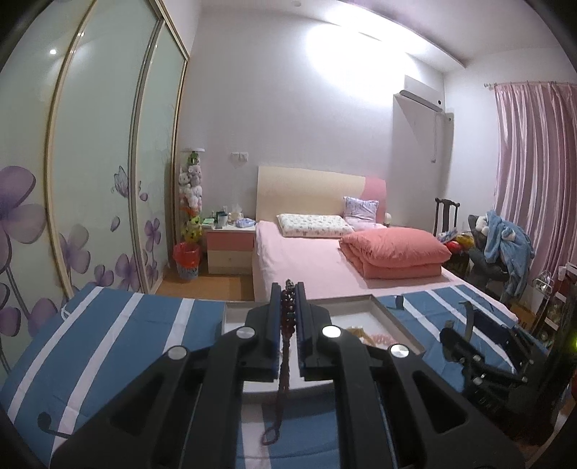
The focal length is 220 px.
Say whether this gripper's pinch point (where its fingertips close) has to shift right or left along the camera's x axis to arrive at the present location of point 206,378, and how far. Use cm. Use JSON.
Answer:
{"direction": "left", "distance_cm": 2.3}

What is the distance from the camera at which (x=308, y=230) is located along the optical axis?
186.3 cm

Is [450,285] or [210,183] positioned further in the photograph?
[210,183]

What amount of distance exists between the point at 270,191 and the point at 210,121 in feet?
3.12

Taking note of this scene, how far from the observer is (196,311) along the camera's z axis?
1.324ft

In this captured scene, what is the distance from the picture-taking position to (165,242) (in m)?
1.88

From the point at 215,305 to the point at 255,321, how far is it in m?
0.39

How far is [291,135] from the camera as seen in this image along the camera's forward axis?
2.08 metres

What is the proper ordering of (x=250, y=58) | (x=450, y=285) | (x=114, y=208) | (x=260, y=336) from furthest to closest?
(x=250, y=58)
(x=450, y=285)
(x=114, y=208)
(x=260, y=336)

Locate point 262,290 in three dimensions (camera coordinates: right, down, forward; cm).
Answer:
(-14.4, 30.8, 121.8)

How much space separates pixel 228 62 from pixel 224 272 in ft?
7.10

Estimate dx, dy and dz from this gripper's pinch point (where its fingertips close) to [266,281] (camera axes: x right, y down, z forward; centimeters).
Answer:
(-11.8, 21.9, 106.0)

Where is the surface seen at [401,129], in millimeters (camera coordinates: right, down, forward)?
(1394, -1311, 2260)

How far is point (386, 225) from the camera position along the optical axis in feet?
7.90

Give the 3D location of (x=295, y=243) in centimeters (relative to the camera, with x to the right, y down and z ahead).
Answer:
(5.2, 6.4, 171.3)

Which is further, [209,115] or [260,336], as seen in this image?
[209,115]

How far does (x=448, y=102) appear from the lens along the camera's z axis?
218.9cm

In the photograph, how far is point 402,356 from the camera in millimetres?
59

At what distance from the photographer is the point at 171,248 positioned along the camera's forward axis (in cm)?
203.5

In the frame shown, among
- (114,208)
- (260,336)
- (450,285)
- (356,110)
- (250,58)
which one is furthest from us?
(356,110)

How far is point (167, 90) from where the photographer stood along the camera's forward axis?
141.8 cm

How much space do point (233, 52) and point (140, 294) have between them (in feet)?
8.06

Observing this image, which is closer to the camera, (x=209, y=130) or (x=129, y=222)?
(x=129, y=222)

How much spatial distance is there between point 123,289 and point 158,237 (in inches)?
26.43

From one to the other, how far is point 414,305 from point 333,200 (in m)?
1.87

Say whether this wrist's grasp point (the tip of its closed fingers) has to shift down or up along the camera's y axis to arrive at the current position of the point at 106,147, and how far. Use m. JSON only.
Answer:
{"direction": "up", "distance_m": 0.509}

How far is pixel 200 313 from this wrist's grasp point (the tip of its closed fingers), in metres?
0.34
